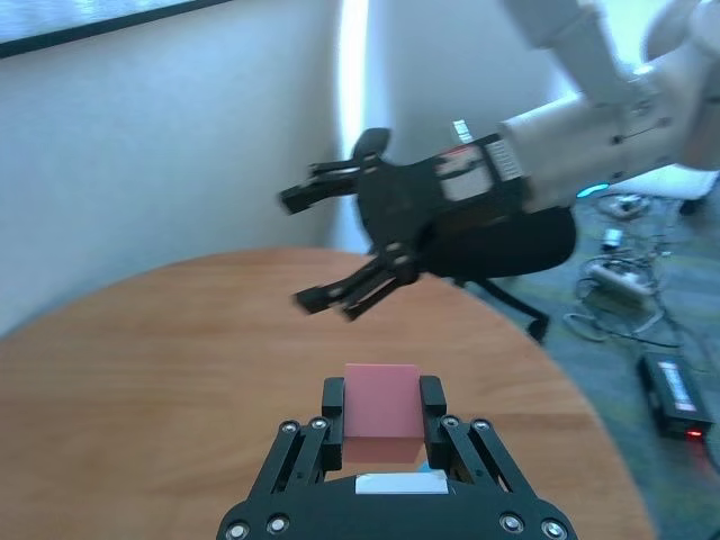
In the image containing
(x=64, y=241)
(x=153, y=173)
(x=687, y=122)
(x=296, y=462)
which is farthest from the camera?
(x=153, y=173)

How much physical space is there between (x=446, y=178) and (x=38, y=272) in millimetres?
462

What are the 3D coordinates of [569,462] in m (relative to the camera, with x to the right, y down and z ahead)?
(0.155, 0.136, 0.316)

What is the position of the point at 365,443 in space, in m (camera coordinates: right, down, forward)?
(0.004, 0.062, 0.162)

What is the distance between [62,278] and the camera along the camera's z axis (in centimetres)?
51.0

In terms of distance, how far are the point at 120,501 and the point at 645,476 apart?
115.9 centimetres

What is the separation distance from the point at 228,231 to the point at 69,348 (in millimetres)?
425

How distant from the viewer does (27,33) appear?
0.410 m

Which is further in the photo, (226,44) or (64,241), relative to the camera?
(226,44)

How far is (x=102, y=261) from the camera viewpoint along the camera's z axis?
0.562m

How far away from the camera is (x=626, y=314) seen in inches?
57.39

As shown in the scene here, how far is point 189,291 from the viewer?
1.613 feet

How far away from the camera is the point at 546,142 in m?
0.238

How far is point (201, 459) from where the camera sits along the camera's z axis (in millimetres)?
333

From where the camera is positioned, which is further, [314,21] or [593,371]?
[593,371]

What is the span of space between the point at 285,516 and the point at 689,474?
1298mm

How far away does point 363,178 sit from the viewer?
0.279 meters

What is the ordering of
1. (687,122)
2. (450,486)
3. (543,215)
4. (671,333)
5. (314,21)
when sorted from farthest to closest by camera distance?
(671,333) → (543,215) → (314,21) → (687,122) → (450,486)

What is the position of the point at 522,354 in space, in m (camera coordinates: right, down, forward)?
(0.151, 0.072, 0.396)

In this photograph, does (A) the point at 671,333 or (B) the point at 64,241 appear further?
(A) the point at 671,333

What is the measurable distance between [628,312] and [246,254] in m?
1.405

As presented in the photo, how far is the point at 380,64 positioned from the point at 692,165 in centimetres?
120.5

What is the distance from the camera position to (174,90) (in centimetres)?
63.3
